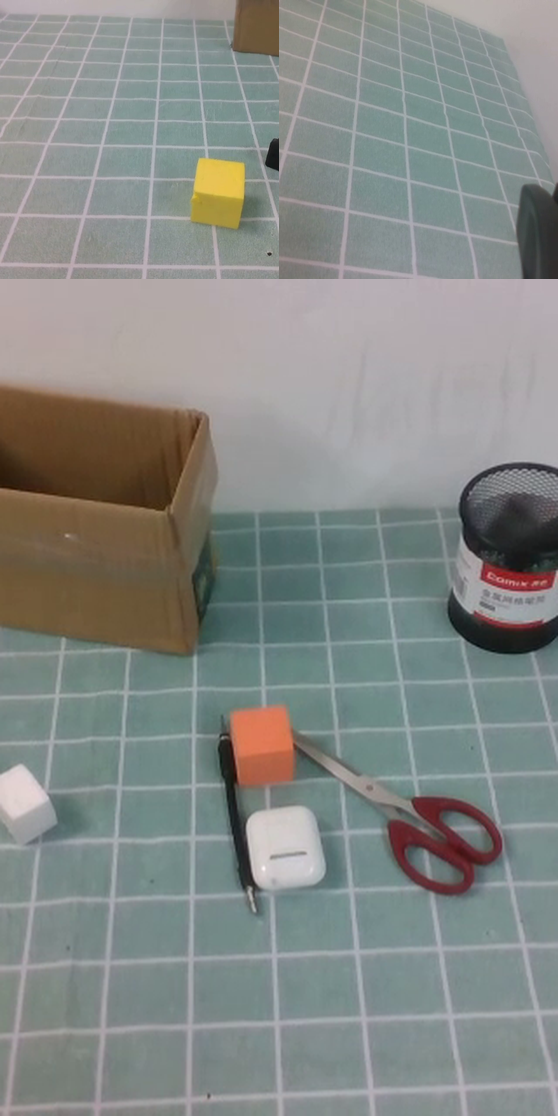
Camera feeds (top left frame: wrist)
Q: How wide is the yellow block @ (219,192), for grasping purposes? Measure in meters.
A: 0.03
